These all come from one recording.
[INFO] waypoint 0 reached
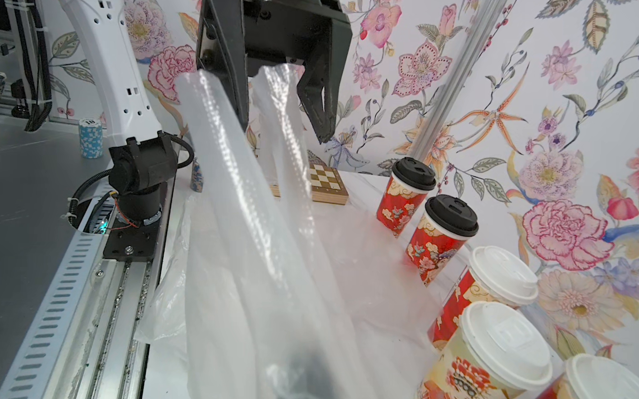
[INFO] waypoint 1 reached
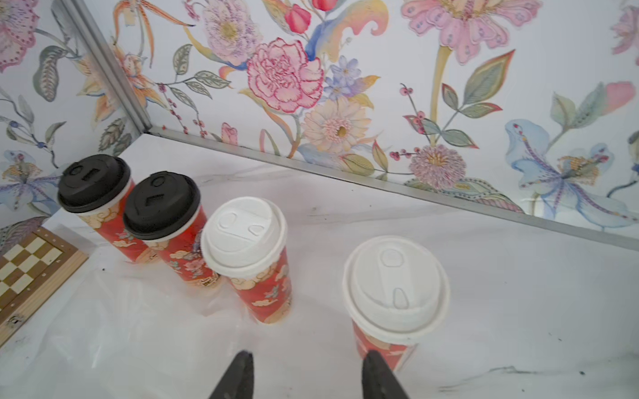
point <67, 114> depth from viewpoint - 63.4 cm.
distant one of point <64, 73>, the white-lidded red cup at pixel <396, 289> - Point <64, 73>.
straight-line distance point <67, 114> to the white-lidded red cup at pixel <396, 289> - 76.5 cm.
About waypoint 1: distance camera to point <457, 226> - 49.5 cm.
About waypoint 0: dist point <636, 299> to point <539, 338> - 38.1 cm.
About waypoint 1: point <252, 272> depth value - 28.6 cm.
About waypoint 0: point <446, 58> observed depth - 87.6 cm.
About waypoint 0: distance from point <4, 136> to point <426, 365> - 88.2 cm.
